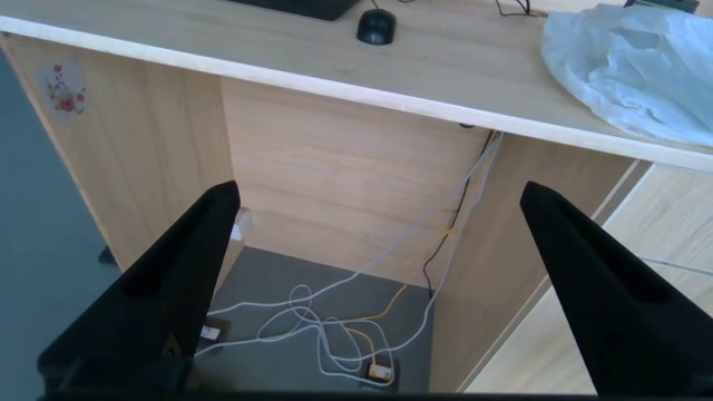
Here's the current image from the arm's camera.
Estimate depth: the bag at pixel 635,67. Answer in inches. 13.8in
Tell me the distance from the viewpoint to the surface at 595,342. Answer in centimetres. 9.0cm
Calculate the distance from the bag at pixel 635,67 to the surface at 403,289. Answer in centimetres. 100.0cm
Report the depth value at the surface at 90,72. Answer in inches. 21.0in
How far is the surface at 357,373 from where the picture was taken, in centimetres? 106.7cm
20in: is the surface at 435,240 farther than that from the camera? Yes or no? yes
